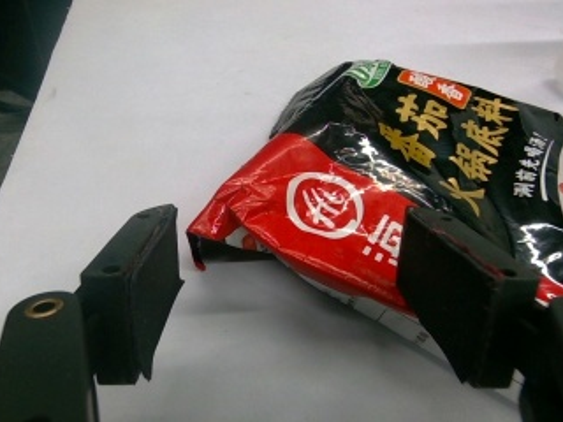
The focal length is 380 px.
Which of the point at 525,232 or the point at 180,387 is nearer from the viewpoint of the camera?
the point at 180,387

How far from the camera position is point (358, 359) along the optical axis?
0.386 feet

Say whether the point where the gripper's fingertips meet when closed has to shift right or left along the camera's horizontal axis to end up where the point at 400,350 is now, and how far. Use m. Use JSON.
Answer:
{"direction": "right", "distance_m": 0.035}

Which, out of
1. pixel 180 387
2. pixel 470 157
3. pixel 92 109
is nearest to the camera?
pixel 180 387

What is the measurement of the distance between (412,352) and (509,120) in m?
0.110

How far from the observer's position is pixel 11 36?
3.384ft

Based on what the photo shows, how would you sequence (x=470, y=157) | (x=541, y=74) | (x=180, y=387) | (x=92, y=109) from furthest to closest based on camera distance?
(x=541, y=74) → (x=92, y=109) → (x=470, y=157) → (x=180, y=387)

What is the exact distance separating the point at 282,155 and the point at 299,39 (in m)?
0.174

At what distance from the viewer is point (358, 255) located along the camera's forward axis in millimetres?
115

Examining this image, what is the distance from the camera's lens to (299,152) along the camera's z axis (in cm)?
13.2

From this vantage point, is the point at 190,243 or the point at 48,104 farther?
the point at 48,104

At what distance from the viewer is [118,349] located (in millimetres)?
69

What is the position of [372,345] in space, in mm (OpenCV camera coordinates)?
(28, 42, 121)

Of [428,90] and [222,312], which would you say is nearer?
[222,312]

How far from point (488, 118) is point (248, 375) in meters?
0.143

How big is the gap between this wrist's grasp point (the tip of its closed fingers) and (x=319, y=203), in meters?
0.017

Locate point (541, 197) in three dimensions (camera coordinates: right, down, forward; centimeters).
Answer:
(9.0, -0.5, 14.0)

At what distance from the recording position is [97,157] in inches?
6.69

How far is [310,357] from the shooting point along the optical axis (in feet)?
0.381

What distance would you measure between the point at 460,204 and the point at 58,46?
25.8 cm

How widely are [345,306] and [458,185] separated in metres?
0.060

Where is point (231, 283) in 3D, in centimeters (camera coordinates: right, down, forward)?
(-1.8, 2.5, 13.1)

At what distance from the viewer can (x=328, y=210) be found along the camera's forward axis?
122mm

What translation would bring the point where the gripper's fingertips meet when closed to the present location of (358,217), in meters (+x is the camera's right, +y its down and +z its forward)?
(0.023, -0.005, 0.010)

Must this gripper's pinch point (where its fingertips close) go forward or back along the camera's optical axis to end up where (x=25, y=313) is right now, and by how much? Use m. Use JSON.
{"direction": "back", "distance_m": 0.052}

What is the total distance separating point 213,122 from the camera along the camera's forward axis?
0.642 feet
